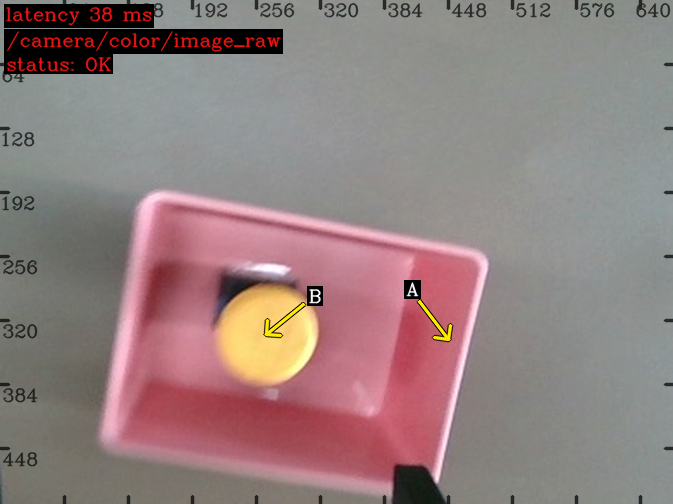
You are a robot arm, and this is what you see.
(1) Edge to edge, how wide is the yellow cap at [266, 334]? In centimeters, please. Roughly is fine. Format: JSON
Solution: {"result_cm": 4}
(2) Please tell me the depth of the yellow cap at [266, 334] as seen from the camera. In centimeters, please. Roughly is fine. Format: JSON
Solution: {"result_cm": 26}
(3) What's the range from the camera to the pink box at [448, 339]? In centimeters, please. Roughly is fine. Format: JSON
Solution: {"result_cm": 29}
